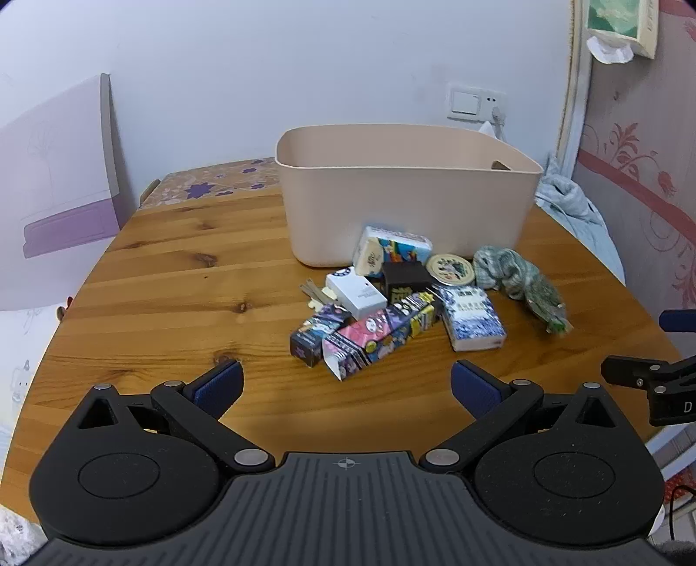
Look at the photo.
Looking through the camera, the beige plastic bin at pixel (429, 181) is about 28.0 centimetres away.
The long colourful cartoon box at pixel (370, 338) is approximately 3.5 centimetres in width.
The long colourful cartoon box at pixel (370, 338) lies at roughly 24.7 centimetres from the camera.
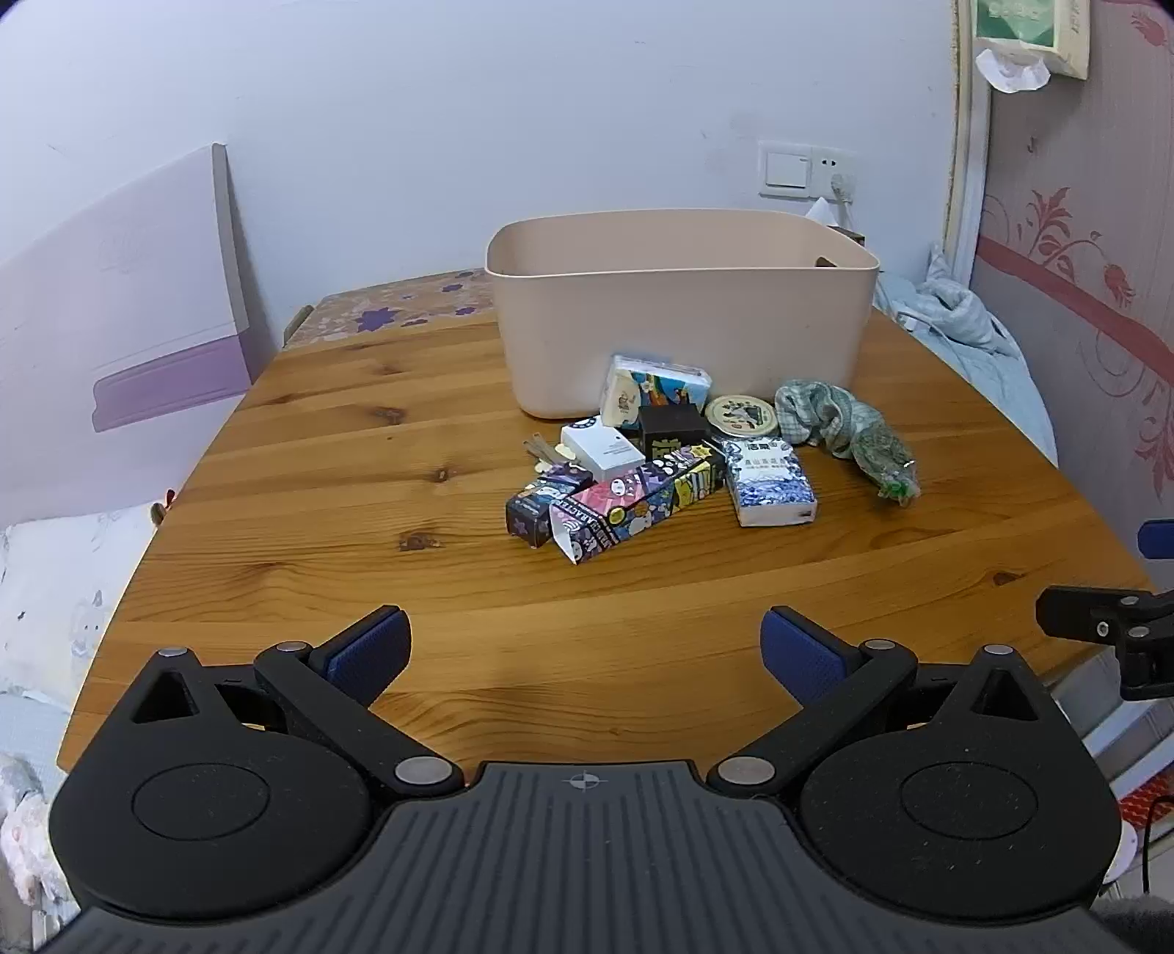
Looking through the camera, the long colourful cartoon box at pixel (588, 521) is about 29.5 centimetres away.
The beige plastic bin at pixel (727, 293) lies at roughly 33.4 centimetres from the camera.
